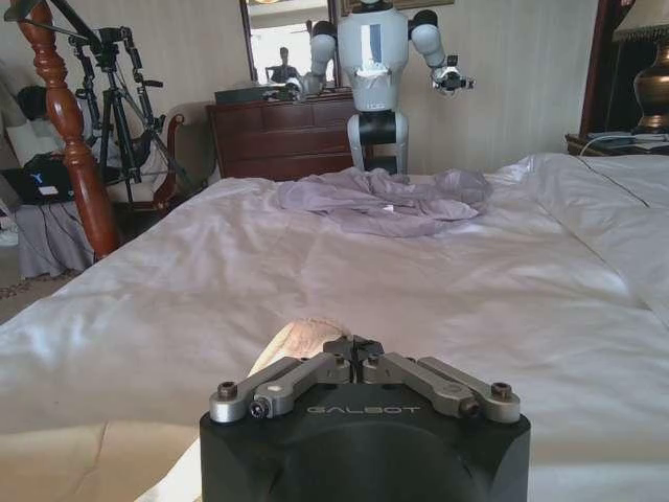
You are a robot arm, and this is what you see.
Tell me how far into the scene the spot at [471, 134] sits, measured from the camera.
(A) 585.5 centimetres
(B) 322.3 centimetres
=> (B) 322.3 centimetres
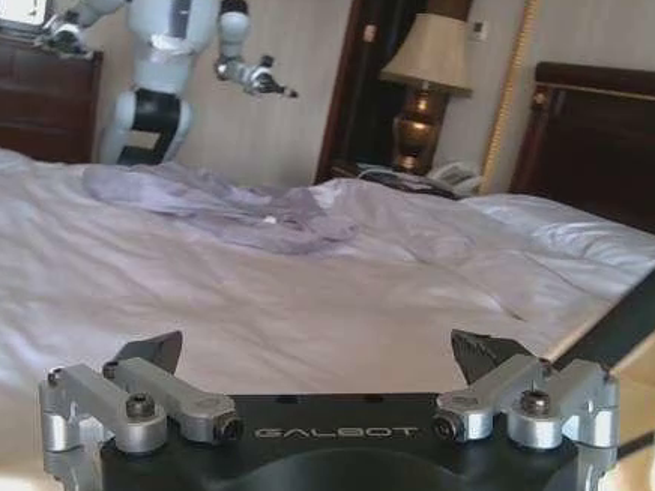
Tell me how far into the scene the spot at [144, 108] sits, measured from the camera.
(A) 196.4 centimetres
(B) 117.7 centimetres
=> (A) 196.4 centimetres
